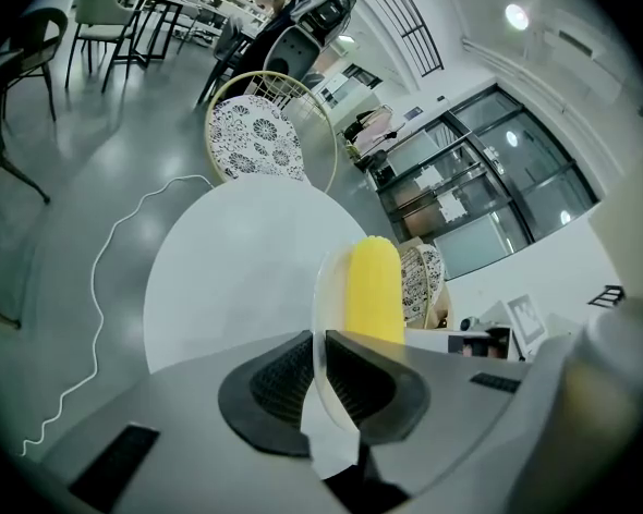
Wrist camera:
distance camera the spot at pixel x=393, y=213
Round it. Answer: 367 cm
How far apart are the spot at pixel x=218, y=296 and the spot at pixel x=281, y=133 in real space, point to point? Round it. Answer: 67 cm
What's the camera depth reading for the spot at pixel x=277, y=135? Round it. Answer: 54 cm
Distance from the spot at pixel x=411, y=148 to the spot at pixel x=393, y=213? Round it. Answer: 178 cm
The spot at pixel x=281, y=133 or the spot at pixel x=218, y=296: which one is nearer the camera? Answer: The spot at pixel x=218, y=296
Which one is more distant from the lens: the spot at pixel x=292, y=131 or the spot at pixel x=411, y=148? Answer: The spot at pixel x=411, y=148
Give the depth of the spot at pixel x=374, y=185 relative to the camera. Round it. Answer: 395 cm
